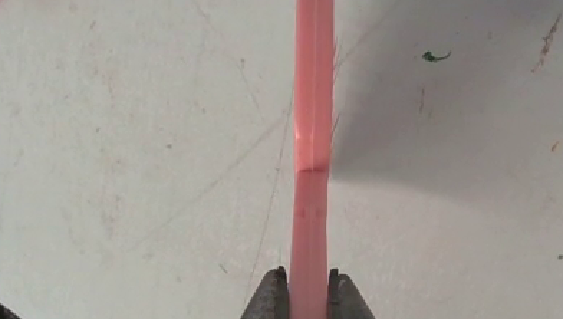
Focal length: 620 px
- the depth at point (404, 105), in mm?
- 276 mm
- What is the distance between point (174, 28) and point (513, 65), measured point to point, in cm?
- 18.6 cm
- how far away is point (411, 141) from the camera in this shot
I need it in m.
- 0.275 m
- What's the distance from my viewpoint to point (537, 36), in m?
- 0.242 m
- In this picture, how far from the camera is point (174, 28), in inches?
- 13.8 in
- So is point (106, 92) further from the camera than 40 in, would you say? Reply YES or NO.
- NO
